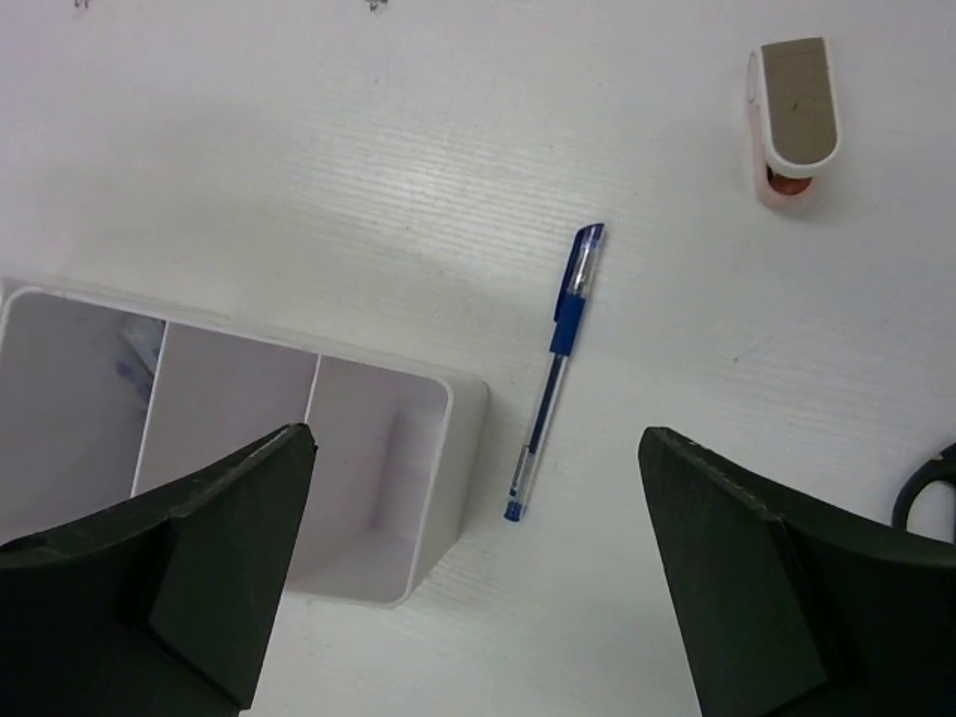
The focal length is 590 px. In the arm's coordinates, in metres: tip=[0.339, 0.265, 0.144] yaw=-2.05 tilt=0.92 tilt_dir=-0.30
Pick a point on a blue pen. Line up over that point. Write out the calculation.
Blue pen: at (551, 374)
Spot straight below the gripper: (544, 410)
Gap right in the picture ≈ 0.003 m
Gap up in the picture ≈ 0.017 m
Picture right, in the arm's axes = (cos(yaw), sin(yaw)) = (cos(-2.05), sin(-2.05)) = (-0.461, -0.887)
Picture up, in the arm's axes = (-sin(yaw), cos(yaw)) = (0.887, -0.461)
Move = gap right × picture right + gap up × picture up = 0.003 × (-0.461, -0.887) + 0.017 × (0.887, -0.461) = (0.014, -0.010) m
Target = tip + move = (0.339, 0.265) + (0.014, -0.010) = (0.353, 0.255) m
Length of the move = √(0.014² + (-0.010)²) = 0.017 m
Lined up already (within 0.02 m)? 0.017 < 0.02, so yes
